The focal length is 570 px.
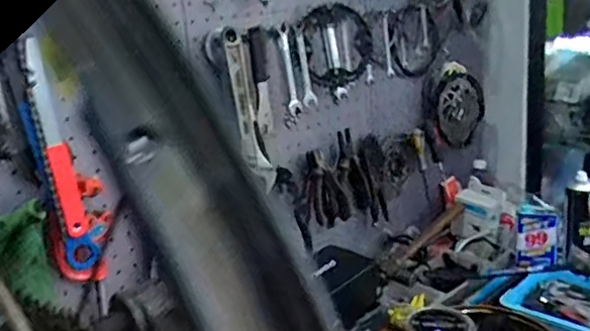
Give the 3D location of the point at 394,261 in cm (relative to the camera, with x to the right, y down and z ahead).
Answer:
(23.0, 22.3, 131.8)

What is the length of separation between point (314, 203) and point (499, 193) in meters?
0.578

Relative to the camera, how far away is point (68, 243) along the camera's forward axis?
856 millimetres

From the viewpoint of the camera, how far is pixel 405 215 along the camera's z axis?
54.99 inches

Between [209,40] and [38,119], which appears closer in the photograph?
[38,119]

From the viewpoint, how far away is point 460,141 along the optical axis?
1477 millimetres

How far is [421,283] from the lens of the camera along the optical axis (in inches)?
49.85

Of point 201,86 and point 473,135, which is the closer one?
point 201,86

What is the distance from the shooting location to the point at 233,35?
960mm

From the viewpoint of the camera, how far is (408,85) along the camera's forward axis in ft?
4.374

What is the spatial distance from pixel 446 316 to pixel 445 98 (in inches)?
22.65

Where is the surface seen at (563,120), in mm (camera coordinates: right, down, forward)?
(686, -115, 1461)

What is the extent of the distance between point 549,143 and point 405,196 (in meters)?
0.440

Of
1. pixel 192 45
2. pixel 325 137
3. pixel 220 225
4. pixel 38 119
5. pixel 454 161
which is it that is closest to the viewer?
pixel 38 119

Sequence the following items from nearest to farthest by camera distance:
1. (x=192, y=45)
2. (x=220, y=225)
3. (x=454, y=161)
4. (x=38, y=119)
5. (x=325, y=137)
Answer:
1. (x=38, y=119)
2. (x=192, y=45)
3. (x=220, y=225)
4. (x=325, y=137)
5. (x=454, y=161)

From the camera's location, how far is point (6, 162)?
31.21 inches

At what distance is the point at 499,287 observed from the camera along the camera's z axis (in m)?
1.242

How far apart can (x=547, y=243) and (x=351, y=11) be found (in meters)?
0.719

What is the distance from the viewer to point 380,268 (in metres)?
1.239

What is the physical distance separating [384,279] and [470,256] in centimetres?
29.4

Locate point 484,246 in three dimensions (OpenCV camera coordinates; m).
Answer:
(0.465, 0.200, 1.401)

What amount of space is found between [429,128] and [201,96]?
0.642 m

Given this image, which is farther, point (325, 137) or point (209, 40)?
point (325, 137)
